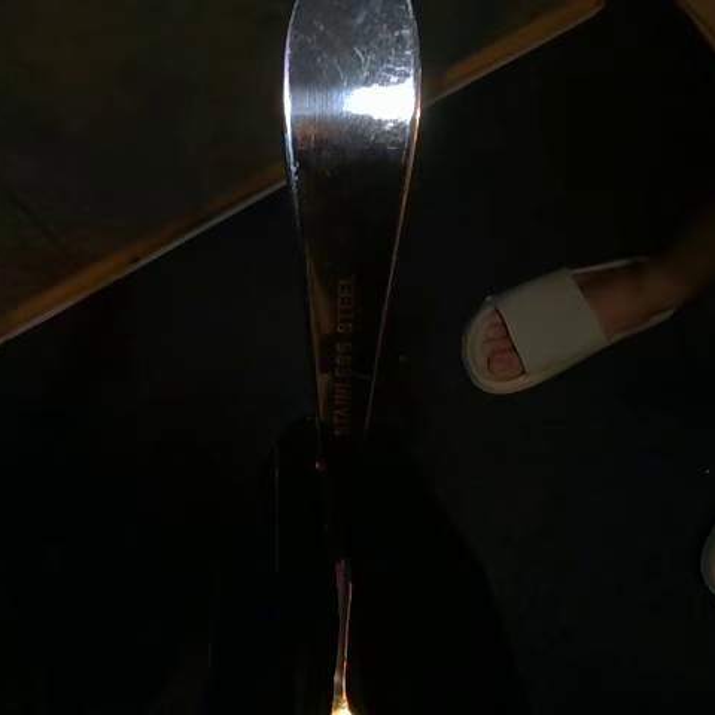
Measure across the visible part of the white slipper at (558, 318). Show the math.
Actual size ≈ 10.1 cm
Endpoints: (539, 279), (579, 360)
Size in pixels = sqrt((579 - 539)^2 + (360 - 279)^2) = 90 px
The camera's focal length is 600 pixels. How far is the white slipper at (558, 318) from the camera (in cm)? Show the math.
Distance from the camera = focal length * actual size / size in pixels = 600 * 10.1 / 90 = 67.3 cm
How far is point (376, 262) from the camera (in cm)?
7.7
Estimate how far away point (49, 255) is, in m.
0.614
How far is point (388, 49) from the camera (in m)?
0.073
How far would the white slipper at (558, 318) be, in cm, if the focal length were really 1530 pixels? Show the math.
Distance from the camera = focal length * actual size / size in pixels = 1530 * 10.1 / 90 = 171.7 cm
